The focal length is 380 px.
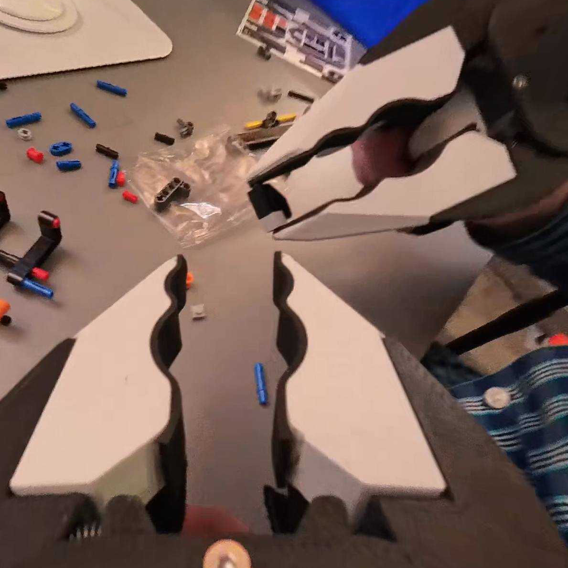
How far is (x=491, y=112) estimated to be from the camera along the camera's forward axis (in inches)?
7.48

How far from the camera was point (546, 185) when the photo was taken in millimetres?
181

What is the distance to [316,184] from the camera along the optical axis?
363 mm

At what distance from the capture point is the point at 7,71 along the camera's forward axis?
10.39 inches

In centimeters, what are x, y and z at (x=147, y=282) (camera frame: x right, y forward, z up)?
(-4.2, 11.0, 0.0)

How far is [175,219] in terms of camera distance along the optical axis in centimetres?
26.4

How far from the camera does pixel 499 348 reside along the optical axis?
5.170ft

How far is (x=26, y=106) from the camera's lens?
0.259m

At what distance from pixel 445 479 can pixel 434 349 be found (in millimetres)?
362

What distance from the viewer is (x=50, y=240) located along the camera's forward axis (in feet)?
0.656

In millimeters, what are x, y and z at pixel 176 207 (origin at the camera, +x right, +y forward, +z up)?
(-80, 270, 54)

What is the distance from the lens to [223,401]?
0.696ft

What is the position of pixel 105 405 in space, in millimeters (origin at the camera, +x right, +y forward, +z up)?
(-36, 71, -24)
